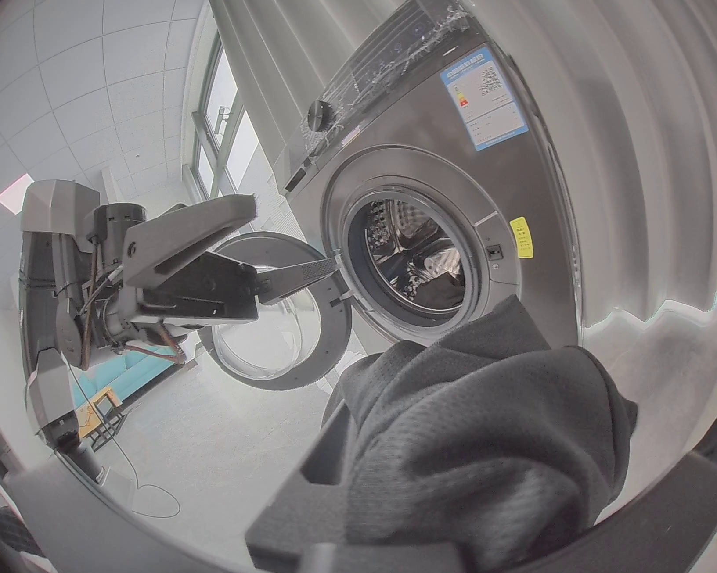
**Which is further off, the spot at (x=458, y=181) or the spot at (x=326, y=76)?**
the spot at (x=326, y=76)

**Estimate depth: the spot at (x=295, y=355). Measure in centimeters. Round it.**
60 centimetres

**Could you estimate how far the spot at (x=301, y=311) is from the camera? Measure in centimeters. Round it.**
58 centimetres

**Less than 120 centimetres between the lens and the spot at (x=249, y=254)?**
yes

